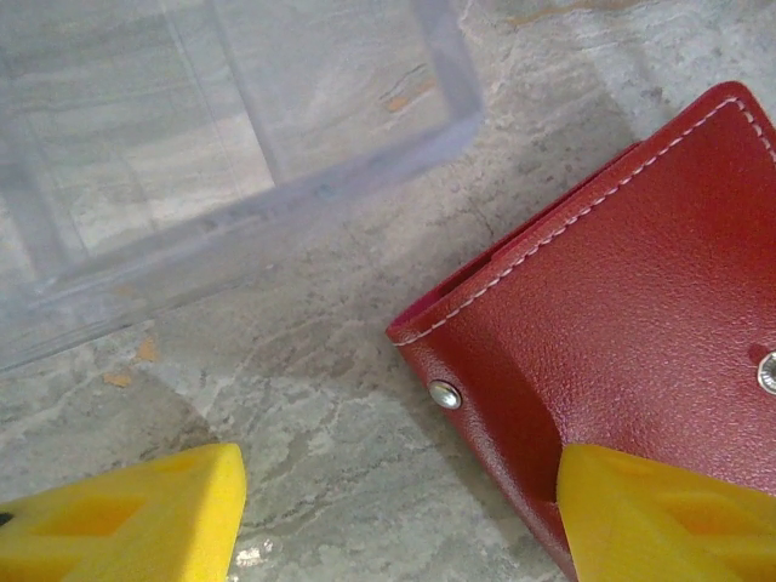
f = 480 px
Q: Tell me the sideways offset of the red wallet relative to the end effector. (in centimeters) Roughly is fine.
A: 4 cm right.
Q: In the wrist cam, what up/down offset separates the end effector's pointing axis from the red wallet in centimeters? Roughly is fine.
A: 3 cm up.
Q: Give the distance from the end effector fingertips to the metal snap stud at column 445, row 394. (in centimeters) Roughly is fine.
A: ~2 cm.
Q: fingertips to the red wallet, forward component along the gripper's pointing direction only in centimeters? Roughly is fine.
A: ~1 cm.
